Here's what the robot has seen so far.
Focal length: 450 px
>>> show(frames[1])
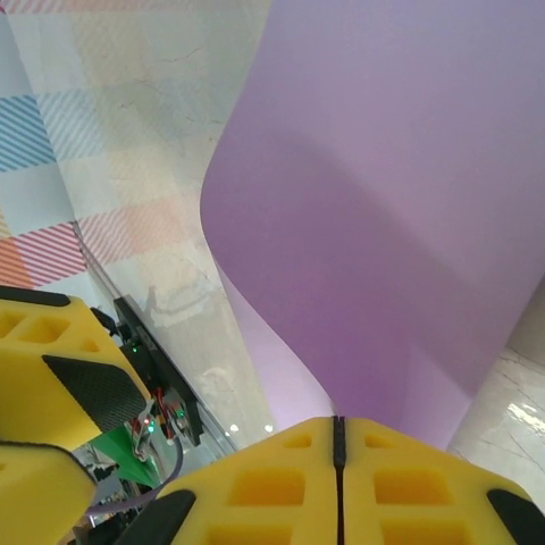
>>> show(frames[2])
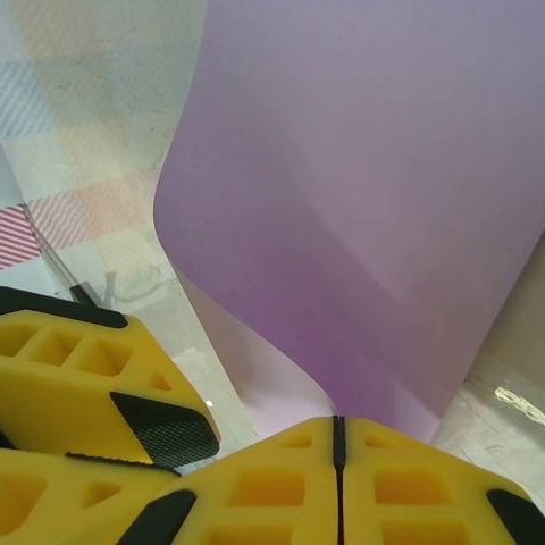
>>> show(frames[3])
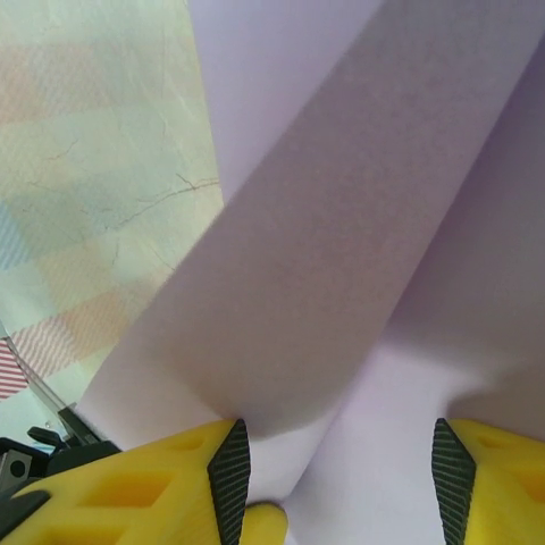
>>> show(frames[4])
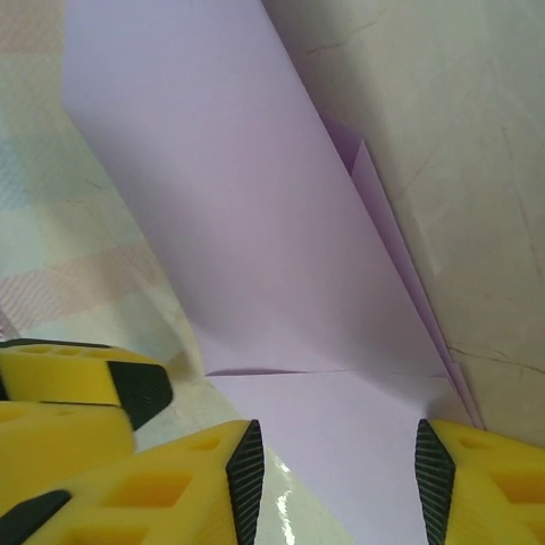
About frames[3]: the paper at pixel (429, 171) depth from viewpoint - 0.07 m
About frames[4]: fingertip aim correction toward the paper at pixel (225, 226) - left 0.03 m, up 0.03 m
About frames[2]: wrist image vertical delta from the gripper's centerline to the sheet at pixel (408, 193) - up 0.05 m
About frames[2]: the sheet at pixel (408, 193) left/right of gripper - right
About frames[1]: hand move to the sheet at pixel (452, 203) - right 0.02 m, up 0.04 m, forward 0.03 m
